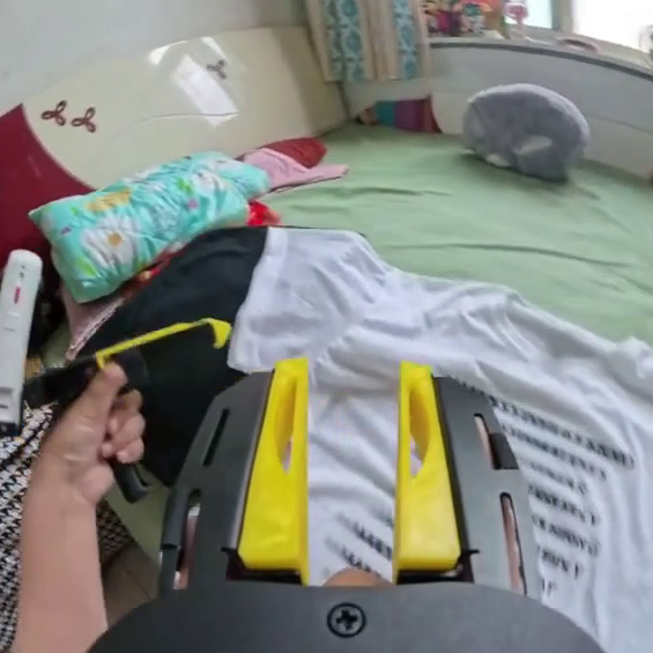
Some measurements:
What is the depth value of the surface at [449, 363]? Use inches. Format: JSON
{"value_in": 14.0}
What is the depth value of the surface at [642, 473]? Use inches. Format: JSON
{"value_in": 7.7}
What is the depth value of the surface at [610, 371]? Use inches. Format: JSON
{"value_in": 11.6}
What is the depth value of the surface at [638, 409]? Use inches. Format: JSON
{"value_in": 9.7}
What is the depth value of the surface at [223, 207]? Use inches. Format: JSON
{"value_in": 25.7}
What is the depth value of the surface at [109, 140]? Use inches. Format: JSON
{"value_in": 29.9}
